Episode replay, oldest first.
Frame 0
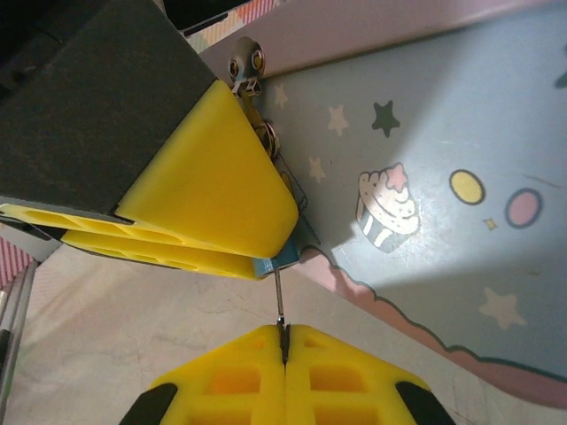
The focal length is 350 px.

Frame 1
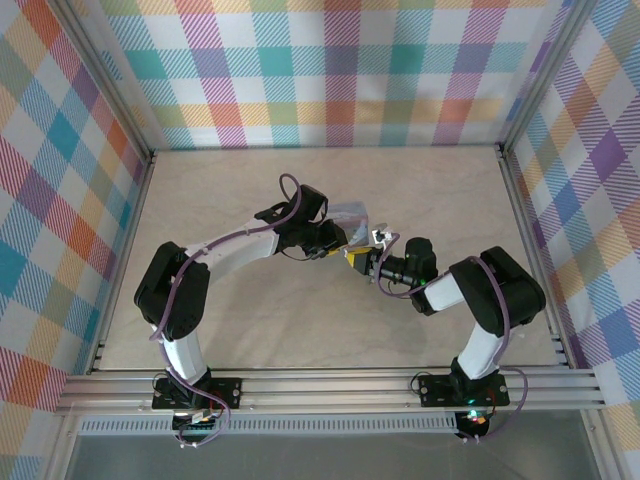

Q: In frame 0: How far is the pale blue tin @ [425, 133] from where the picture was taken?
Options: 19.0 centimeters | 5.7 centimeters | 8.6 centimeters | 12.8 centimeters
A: 5.7 centimeters
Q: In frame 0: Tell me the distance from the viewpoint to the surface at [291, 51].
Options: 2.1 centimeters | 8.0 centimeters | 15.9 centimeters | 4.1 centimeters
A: 8.0 centimeters
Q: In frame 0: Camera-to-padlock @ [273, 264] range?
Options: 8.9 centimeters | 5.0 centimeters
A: 8.9 centimeters
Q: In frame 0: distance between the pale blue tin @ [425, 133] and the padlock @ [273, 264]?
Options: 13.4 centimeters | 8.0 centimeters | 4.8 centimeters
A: 4.8 centimeters
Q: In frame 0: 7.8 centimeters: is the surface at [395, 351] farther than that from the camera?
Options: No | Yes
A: Yes
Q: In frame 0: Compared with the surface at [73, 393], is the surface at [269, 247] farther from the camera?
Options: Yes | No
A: No
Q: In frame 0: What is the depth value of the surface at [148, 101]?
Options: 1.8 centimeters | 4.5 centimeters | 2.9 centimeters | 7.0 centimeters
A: 7.0 centimeters
